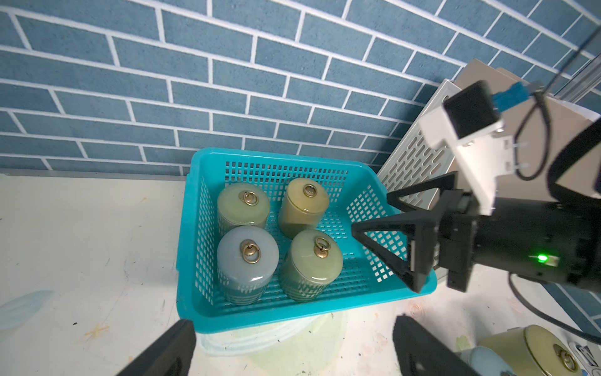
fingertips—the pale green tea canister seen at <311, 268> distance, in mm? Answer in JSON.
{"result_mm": 194}
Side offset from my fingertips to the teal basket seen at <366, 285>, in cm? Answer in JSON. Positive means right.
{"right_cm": 13.6}
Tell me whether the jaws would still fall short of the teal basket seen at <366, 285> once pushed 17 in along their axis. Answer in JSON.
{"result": false}
